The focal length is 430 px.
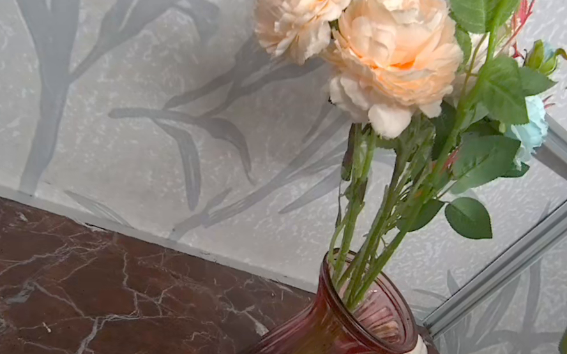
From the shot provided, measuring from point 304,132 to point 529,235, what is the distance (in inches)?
20.44

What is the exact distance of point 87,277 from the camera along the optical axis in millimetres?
459

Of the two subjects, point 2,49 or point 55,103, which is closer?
point 2,49

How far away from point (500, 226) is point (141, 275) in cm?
64.6

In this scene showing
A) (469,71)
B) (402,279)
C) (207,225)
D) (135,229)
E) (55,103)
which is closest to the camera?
(469,71)

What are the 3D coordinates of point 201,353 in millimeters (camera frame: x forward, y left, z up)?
(479, 98, -196)

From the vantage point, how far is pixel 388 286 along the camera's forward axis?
1.308 ft

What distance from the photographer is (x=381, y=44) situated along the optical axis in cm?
23.9

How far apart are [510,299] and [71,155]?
0.811 meters

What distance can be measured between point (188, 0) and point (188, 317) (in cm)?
33.5

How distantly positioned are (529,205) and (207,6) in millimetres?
648

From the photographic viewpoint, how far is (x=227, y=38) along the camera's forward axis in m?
0.499

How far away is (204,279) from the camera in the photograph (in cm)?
57.6

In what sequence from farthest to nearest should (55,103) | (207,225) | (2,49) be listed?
(207,225) → (55,103) → (2,49)

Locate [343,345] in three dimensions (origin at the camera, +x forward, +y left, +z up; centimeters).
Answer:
(33.7, -4.8, -12.8)

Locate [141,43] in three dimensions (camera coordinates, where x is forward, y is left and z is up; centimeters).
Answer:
(47.4, 15.5, 13.2)

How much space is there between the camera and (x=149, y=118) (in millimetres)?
520

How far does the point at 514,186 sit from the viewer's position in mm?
767

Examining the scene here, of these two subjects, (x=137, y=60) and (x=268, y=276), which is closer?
(x=137, y=60)

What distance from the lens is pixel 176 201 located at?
596 mm

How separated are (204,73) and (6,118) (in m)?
0.229

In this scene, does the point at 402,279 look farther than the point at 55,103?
Yes

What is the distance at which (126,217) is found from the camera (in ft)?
1.907
